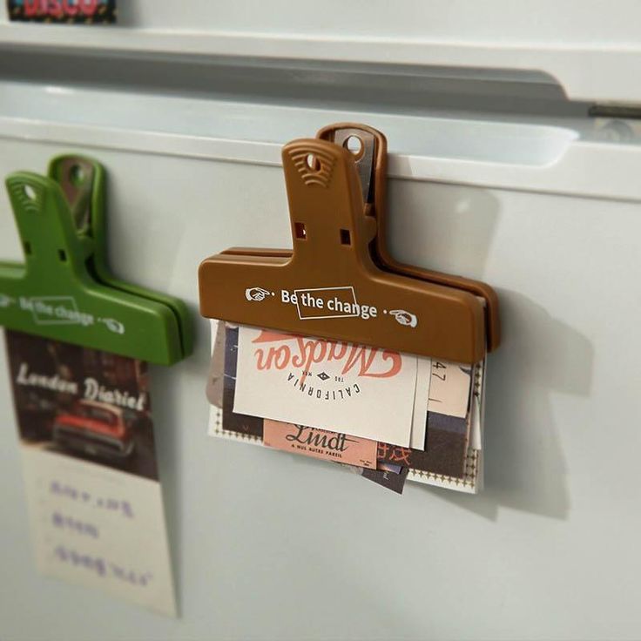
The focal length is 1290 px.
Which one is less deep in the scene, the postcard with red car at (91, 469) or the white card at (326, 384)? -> The white card.
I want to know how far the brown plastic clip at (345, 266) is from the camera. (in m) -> Approx. 0.444 m.
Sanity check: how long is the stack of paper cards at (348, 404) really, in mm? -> Approx. 101 mm.
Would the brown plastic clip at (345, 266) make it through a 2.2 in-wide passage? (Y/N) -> N.
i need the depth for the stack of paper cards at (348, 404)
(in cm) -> Approx. 46.5 cm.
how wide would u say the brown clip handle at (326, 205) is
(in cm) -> Approx. 2.4 cm.
